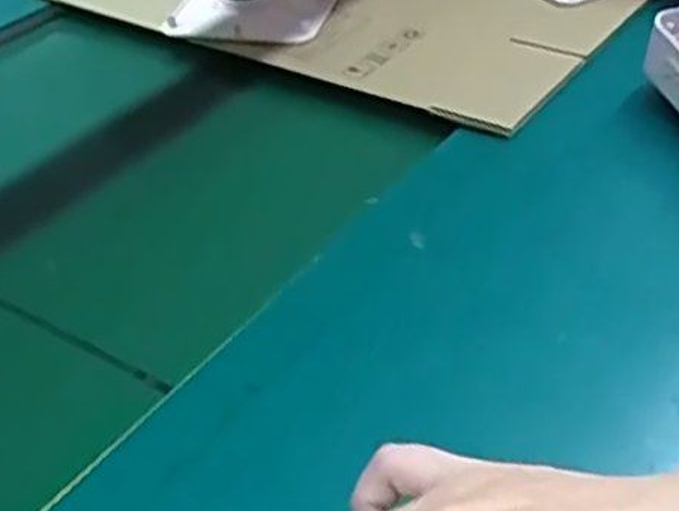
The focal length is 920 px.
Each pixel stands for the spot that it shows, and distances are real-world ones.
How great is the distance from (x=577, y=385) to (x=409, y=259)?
0.12 m

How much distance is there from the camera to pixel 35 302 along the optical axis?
20.67 inches

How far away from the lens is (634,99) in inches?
24.30

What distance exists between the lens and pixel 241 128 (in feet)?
2.13

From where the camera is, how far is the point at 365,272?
19.67 inches

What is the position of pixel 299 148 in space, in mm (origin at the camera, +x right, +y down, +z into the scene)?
(-26, -72, 623)

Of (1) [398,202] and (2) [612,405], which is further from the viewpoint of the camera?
(1) [398,202]

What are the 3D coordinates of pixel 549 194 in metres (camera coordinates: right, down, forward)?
(0.124, -0.036, 0.541)

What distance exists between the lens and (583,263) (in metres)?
0.51

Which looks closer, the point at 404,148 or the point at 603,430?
the point at 603,430

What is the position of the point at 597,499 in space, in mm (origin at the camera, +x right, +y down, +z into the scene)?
(70, 66, 244)

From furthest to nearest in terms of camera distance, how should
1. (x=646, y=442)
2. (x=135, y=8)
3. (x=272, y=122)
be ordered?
(x=135, y=8) → (x=272, y=122) → (x=646, y=442)

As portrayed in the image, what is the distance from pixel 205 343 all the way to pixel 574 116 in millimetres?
288

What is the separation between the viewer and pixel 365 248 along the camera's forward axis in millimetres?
519

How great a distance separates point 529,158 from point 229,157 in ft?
0.64

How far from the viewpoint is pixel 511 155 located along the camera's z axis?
571 millimetres

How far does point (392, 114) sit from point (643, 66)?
17.6 centimetres

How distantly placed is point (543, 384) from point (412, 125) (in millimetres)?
253

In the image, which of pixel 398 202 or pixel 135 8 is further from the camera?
pixel 135 8

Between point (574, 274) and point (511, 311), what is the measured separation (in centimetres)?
5.5

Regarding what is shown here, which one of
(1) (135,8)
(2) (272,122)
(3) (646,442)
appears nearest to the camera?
(3) (646,442)

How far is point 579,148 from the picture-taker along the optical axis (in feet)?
1.87

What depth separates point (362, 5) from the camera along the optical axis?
0.77 meters
